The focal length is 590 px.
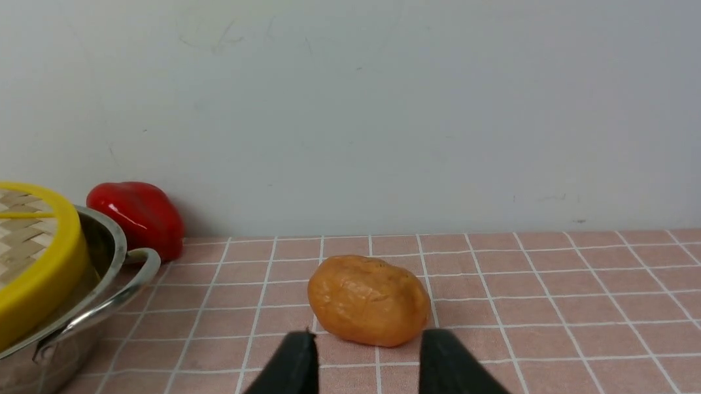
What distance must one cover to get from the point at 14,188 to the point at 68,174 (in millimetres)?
128

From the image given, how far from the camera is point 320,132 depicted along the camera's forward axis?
0.575 m

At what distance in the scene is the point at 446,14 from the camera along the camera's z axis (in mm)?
528

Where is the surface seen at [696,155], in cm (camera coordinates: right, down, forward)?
(32.6, -3.9, 56.6)

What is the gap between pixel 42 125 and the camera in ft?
1.924

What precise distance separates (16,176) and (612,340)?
57.5 centimetres

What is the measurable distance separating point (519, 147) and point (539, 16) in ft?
0.389

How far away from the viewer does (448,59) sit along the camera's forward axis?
0.543m

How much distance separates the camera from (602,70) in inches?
21.24

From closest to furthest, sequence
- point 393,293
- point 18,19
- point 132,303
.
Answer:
point 393,293 < point 132,303 < point 18,19

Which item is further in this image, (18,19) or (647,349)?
(18,19)

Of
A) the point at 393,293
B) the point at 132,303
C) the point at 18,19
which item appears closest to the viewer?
the point at 393,293

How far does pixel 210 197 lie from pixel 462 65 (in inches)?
11.00

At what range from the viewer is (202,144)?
0.587m

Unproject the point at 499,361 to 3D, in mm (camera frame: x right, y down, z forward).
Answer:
(104, 115, 414)

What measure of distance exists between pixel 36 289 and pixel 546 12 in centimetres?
45.2

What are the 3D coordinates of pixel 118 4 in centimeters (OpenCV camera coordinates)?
(-20.8, -17.2, 53.9)

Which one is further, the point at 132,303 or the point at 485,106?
the point at 485,106

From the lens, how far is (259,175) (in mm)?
595

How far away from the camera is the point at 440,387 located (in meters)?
0.093

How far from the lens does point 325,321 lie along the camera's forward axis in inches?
16.70

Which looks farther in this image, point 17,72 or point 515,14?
point 17,72

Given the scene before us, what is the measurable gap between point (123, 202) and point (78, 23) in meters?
0.167
